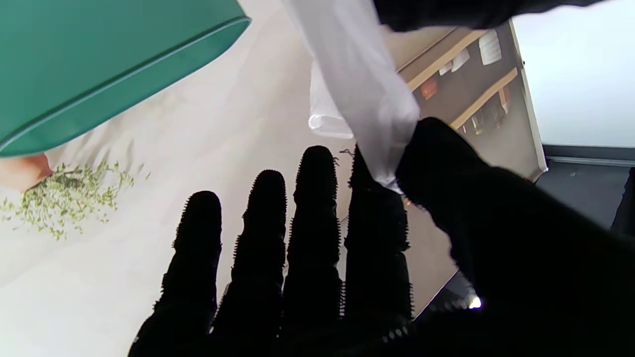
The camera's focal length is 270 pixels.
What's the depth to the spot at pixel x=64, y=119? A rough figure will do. 31 cm
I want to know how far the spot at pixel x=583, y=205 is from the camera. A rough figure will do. 224 cm
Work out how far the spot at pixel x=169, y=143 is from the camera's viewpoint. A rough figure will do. 57 cm
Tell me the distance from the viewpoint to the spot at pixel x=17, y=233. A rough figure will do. 48 cm
